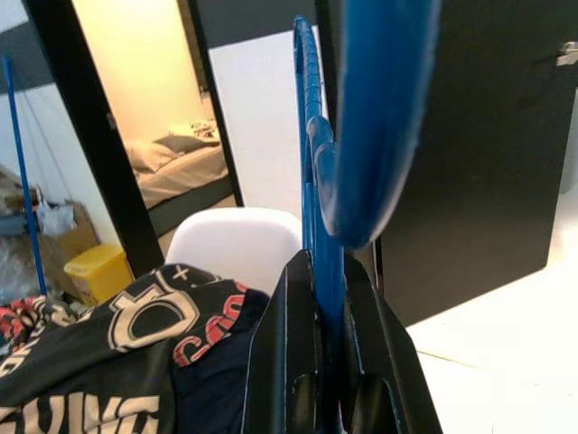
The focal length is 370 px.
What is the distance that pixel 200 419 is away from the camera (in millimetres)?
321

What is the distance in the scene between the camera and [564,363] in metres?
1.088

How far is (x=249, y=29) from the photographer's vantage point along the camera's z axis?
0.882 m

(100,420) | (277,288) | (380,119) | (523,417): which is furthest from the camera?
(523,417)

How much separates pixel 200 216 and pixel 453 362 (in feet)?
3.158

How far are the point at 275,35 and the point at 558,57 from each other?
31.47 inches

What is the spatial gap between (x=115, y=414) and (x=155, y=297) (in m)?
0.132

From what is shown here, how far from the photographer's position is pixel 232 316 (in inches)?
16.71

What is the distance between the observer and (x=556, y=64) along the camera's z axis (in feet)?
3.388

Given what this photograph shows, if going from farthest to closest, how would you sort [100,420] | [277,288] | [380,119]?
1. [100,420]
2. [277,288]
3. [380,119]

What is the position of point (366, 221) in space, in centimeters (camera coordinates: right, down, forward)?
(1.3, 0.2, 6.1)

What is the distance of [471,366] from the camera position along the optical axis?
111.5 cm

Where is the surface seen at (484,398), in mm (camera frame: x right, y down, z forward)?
(544, 525, 1023)

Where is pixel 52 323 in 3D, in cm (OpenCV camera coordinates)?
(-27.1, 12.9, 41.9)

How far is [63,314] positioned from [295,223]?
1.048 ft

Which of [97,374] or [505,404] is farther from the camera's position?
[505,404]

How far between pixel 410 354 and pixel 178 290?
1.341ft

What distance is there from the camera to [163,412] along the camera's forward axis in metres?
0.310

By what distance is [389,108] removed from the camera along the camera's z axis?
5.9 centimetres

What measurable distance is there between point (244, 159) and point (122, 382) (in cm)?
78.9

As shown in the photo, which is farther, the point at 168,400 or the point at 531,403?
the point at 531,403

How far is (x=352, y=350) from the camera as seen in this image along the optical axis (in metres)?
0.067

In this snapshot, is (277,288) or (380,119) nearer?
(380,119)
